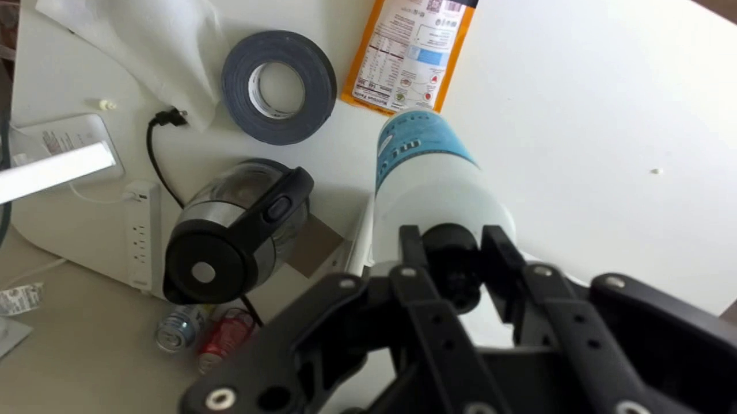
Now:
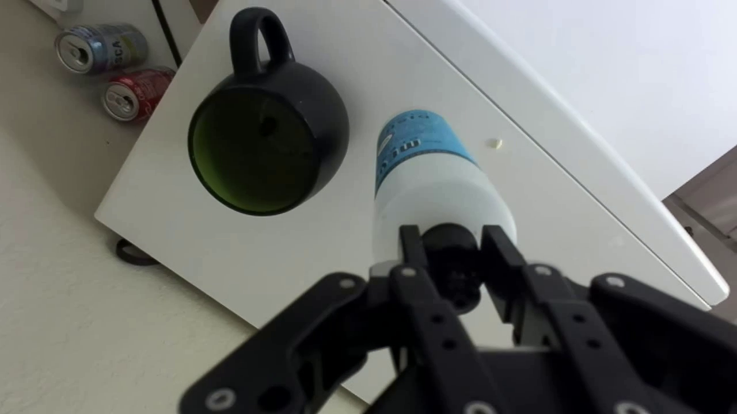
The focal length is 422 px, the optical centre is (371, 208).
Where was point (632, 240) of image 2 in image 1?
out of view
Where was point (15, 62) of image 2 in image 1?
[125, 356]
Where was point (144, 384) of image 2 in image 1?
out of view
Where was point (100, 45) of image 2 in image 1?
[186, 323]
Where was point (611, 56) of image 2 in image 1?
[622, 228]
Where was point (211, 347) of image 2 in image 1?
out of view
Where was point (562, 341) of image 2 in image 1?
on the gripper
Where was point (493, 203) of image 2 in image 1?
moved
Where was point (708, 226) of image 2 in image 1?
out of view
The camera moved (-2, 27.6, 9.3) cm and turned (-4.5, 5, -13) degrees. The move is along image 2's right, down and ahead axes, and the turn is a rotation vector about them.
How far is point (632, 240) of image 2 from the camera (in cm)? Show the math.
In image 1: out of view, so can't triangulate
Depth by eye ≈ 38.9 cm
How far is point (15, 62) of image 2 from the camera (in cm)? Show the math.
In image 1: (125, 356)
Lens distortion: small
With the camera's turn undone = (125, 356) rotated by (4.5, -5, 13) degrees = (54, 263)
Disparity in y = 263 - 62 = 201 px
Pixels from centre = 263 - 208 = 55 px
Depth = (focal length × move down - pixels from centre × move ahead) / disparity = (422 × 27.6 - 55 × 9.3) / 201 = (11647.2 - 511.5) / 201 = 11135.7 / 201 = 55.4 cm
